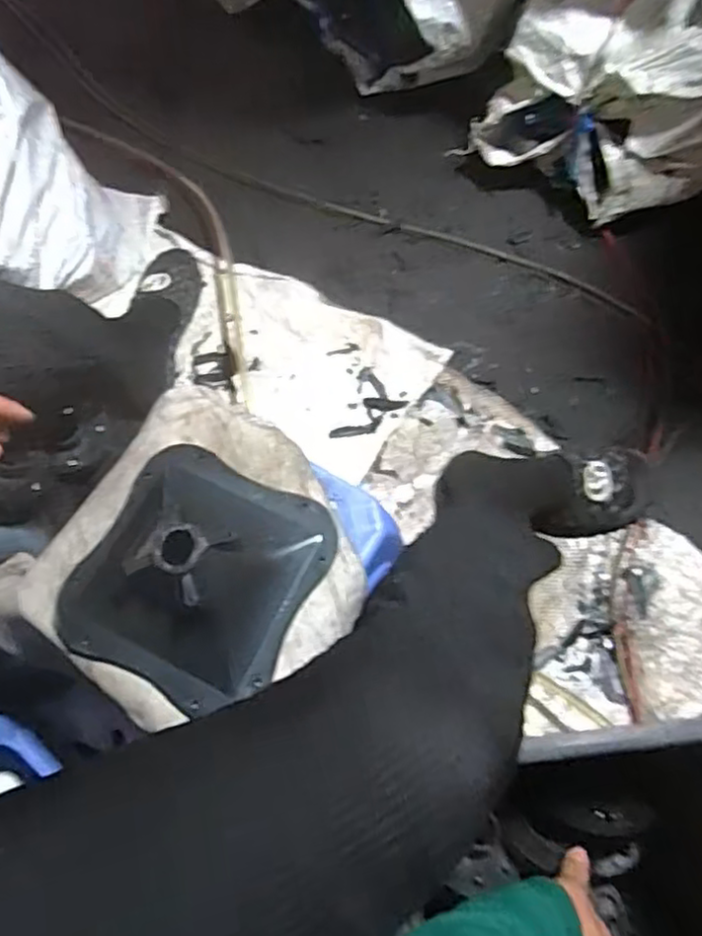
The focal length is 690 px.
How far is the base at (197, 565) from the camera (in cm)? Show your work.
Edge pixels: (295, 494), (182, 714)
Physical size ≈ 18.9 cm
Size in the image = √((295 − 182)² + (714 − 494)²) = 247 px
Distance = focal length × physical size ÷ size in the image = 690 × 18.9 ÷ 247 = 52.8 cm
